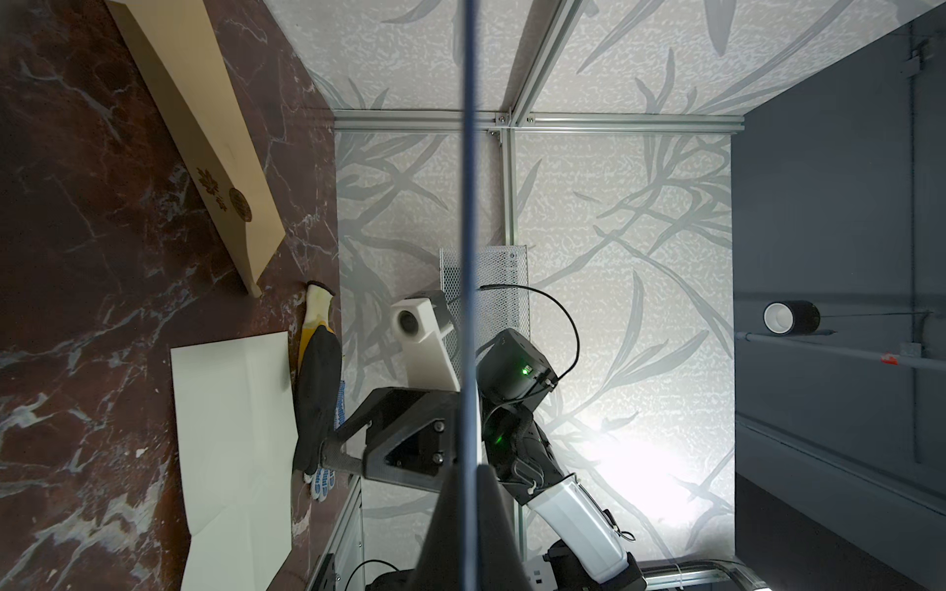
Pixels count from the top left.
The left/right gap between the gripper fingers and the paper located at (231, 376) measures 22.1 cm to the left.
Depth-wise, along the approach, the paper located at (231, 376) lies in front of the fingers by 17.9 cm.
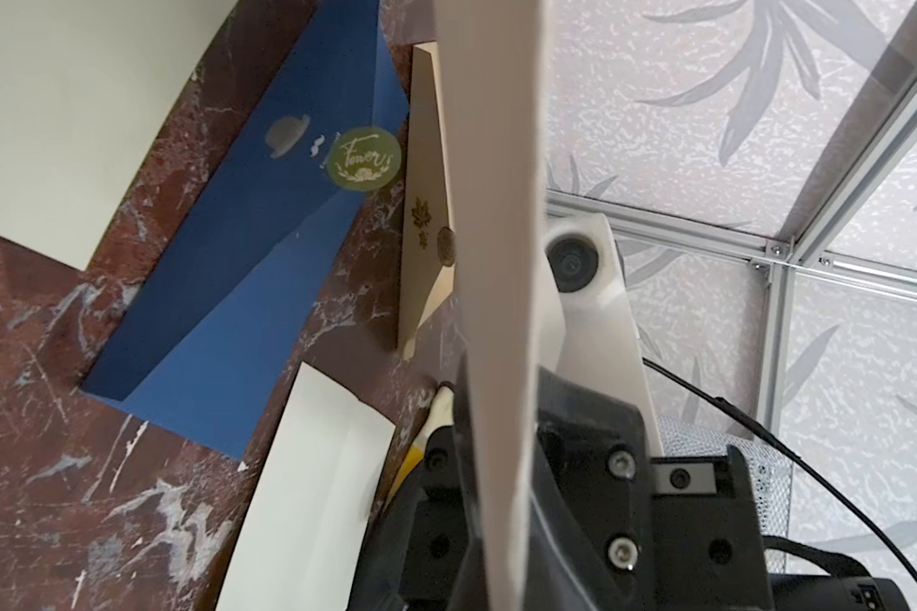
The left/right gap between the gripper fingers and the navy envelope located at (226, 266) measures 10.4 cm to the left.
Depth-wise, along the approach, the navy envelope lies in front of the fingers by 12.5 cm.
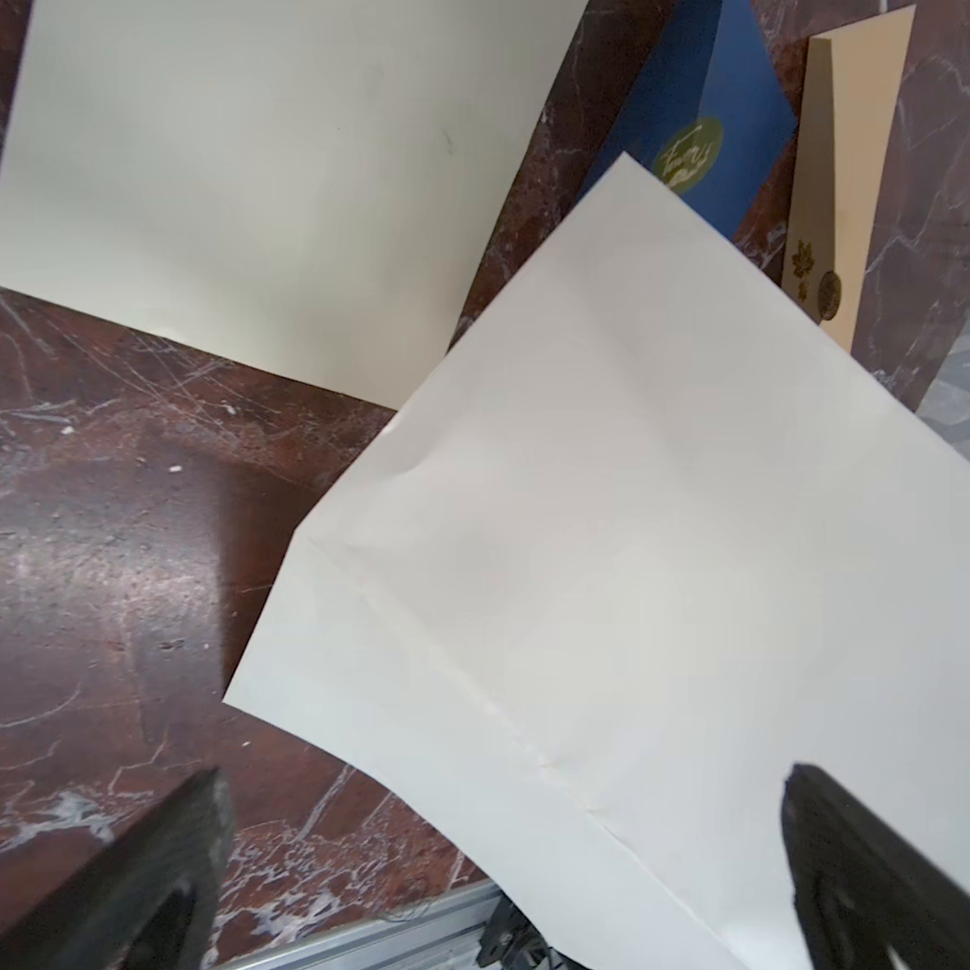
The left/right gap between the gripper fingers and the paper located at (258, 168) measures 7.5 cm to the left.
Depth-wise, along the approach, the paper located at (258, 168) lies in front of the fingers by 12.8 cm.
